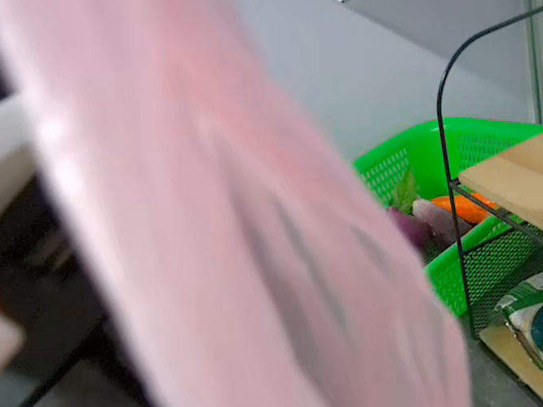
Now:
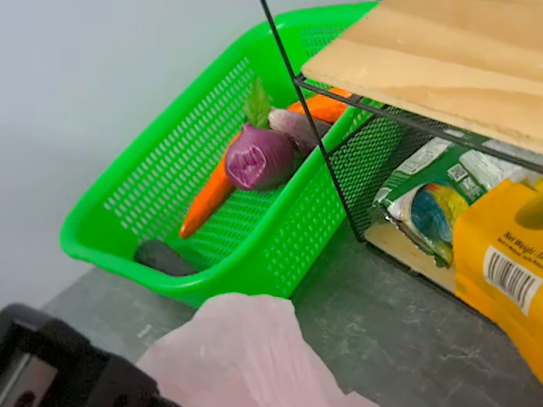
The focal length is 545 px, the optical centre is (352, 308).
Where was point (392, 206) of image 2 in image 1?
[514, 314]
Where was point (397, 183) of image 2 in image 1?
[523, 294]
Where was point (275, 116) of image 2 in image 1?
[419, 205]
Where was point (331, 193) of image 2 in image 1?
[458, 287]
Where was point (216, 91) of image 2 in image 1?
[373, 172]
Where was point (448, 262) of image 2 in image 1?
out of view
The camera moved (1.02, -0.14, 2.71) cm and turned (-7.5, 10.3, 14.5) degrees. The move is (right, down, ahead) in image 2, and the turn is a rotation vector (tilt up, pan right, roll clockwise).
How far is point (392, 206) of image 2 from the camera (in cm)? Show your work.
Match in image 1: (514, 314)
Lens distortion: small, but non-square pixels can throw off triangulation
Depth ≈ 42.4 cm
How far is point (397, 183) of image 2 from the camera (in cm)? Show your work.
Match in image 1: (523, 294)
Lens distortion: small, but non-square pixels can throw off triangulation
Depth ≈ 44.1 cm
